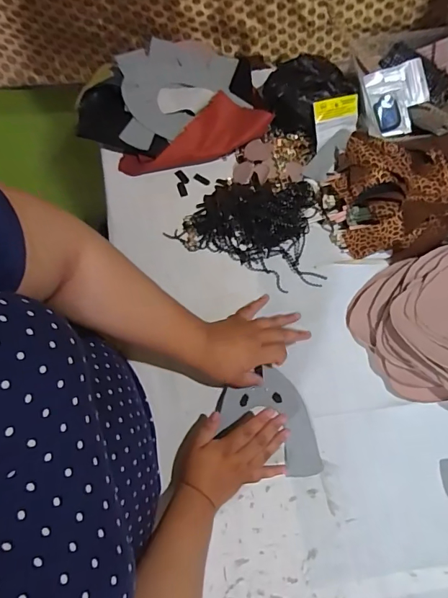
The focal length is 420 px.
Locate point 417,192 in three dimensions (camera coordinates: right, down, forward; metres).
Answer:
(0.294, -0.163, 0.637)

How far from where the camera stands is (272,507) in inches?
23.59

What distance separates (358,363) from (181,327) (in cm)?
29.2

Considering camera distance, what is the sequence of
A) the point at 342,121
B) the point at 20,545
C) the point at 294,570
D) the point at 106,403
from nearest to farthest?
the point at 20,545 → the point at 106,403 → the point at 294,570 → the point at 342,121

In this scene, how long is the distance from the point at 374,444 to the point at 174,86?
662 millimetres

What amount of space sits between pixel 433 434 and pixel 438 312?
0.182 meters

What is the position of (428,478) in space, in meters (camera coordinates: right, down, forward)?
(0.298, 0.260, 0.609)

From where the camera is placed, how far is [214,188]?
0.707 metres

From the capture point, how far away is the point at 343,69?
773 mm

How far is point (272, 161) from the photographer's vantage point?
69.6 centimetres

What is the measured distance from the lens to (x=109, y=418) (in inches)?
16.39

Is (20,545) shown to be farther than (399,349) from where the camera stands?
No

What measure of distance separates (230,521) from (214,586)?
0.276ft

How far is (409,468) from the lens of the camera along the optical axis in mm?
611

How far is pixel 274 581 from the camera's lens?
0.579m

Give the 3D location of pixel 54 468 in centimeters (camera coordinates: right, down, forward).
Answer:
(-11.0, 11.0, 27.3)

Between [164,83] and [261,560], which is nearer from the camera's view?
[261,560]

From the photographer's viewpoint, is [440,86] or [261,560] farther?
[440,86]

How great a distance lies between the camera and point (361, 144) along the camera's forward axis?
650mm

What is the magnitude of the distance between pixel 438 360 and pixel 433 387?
0.046 meters

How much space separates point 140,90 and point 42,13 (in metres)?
0.212

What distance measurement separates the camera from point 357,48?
0.838m

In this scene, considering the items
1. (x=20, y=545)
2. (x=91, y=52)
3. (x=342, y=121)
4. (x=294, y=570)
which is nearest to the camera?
(x=20, y=545)
